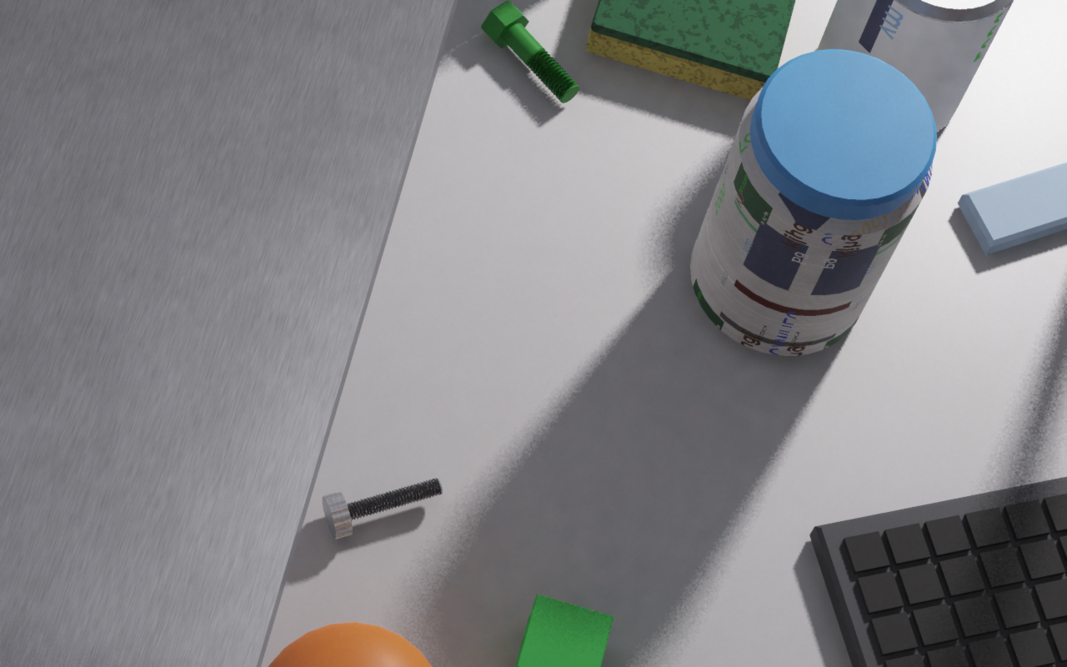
What's the z-distance of the bolt at (383, 502) from the camera, in centimeters?
98.2 cm
what depth is the jar at (813, 201) at
Measure in centimeters.
93.6 cm
Please report the distance between the lens and the surface at (767, 542). Measure in centimeters.
100.9 cm
I'd like to know how much farther the surface at (149, 398) is than the surface at (355, 509) from where the camera is. Measure in centimeters.
71.2 cm
Need to know the nearer one: the surface at (351, 97) or the surface at (888, 577).
the surface at (888, 577)
Give me the direct distance from the jar at (813, 201) to the bolt at (383, 502). Measure in centimeters.
22.3 cm
Range to the surface at (934, 336), in centimeters?
106.7 cm
What's the camera depth reading for the surface at (522, 365), in centimeters?
103.4 cm
